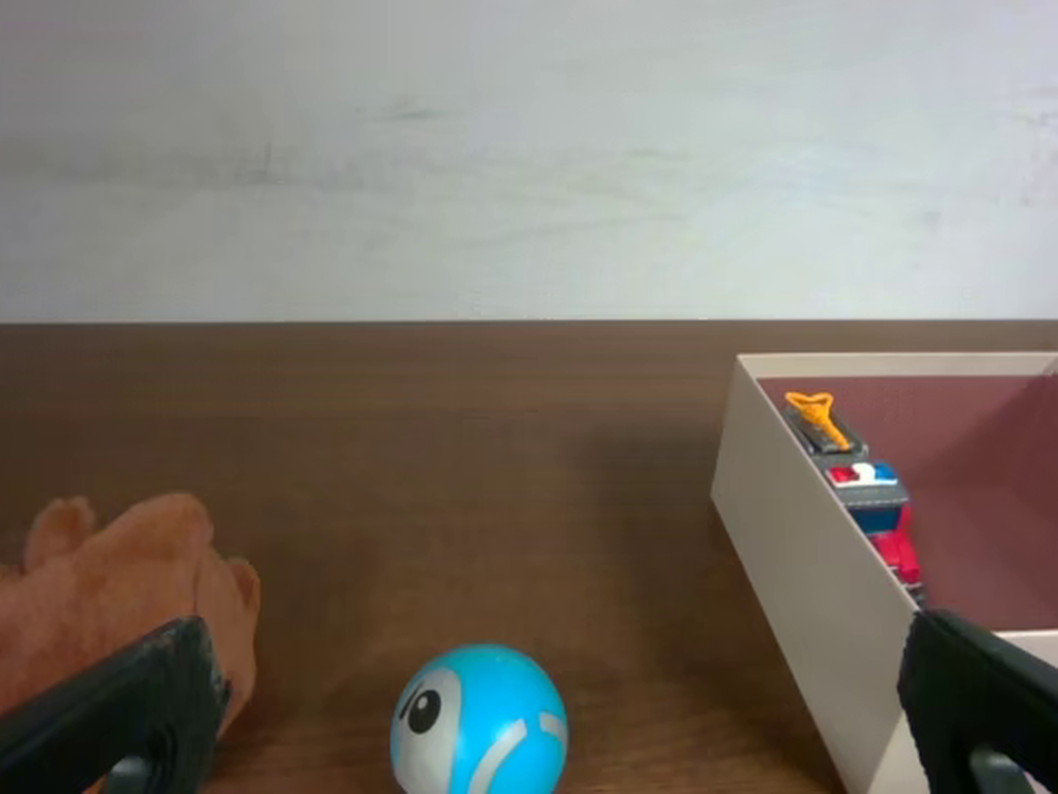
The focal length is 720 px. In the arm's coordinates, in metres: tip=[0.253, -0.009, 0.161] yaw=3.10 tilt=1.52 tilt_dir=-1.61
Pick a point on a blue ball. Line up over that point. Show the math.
Blue ball: pixel (481, 713)
Going straight down, the gripper lands: below the picture
Error right in the picture ≈ -0.020 m
Error up in the picture ≈ 0.078 m
Picture right, in the arm's axes = (cos(yaw), sin(yaw)) = (cos(3.10), sin(3.10)) = (-0.999, 0.042)
Picture up, in the arm's axes = (-sin(yaw), cos(yaw)) = (-0.042, -0.999)
Move = error right × picture right + error up × picture up = -0.020 × (-0.999, 0.042) + 0.078 × (-0.042, -0.999) = (0.017, -0.079) m
Target = tip + move = (0.253, -0.009) + (0.017, -0.079) = (0.270, -0.088) m
Distance to move = √(0.017² + (-0.079)²) = 0.081 m
Lined up already (within 0.02 m)? 0.081 ≥ 0.02, so no
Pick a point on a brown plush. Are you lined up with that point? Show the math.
Brown plush: pixel (9, 627)
Going straight down, the gripper lands: below the picture
Error right in the picture ≈ -0.170 m
Error up in the picture ≈ 0.091 m
Picture right, in the arm's axes = (cos(yaw), sin(yaw)) = (cos(3.10), sin(3.10)) = (-0.999, 0.042)
Picture up, in the arm's axes = (-sin(yaw), cos(yaw)) = (-0.042, -0.999)
Move = error right × picture right + error up × picture up = -0.170 × (-0.999, 0.042) + 0.091 × (-0.042, -0.999) = (0.166, -0.098) m
Target = tip + move = (0.253, -0.009) + (0.166, -0.098) = (0.419, -0.107) m
Distance to move = √(0.166² + (-0.098)²) = 0.193 m
Lined up (within 0.02 m)? 0.193 ≥ 0.02, so no
